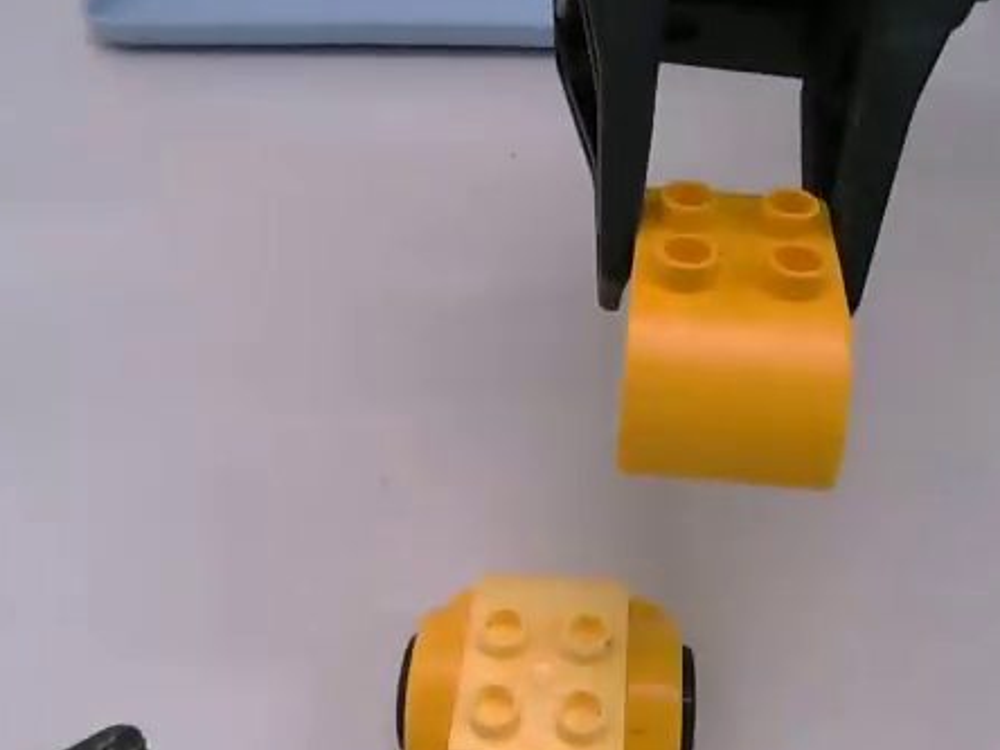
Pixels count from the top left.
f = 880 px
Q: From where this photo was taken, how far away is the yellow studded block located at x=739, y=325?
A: Approximately 12.1cm
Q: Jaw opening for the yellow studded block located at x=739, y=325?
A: Approximately 3.0cm
